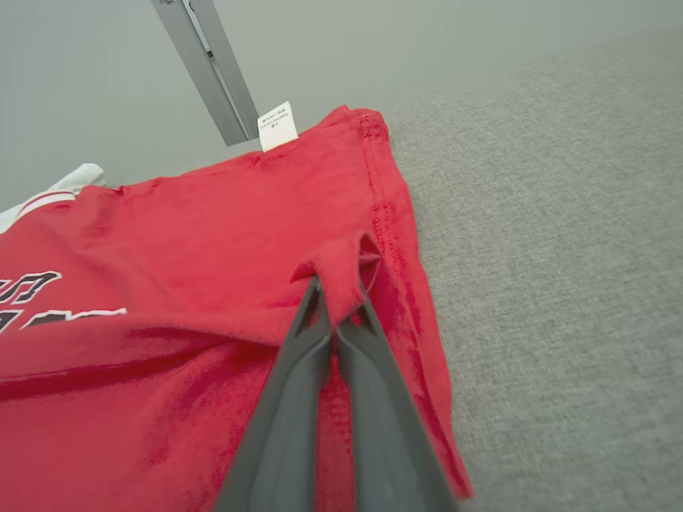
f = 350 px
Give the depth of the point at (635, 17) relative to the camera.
0.52 meters
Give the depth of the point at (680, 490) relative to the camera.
0.09 meters
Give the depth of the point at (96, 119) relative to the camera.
0.56 meters
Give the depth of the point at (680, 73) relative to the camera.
0.22 meters
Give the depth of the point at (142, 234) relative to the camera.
0.21 meters
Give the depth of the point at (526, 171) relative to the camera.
0.18 meters
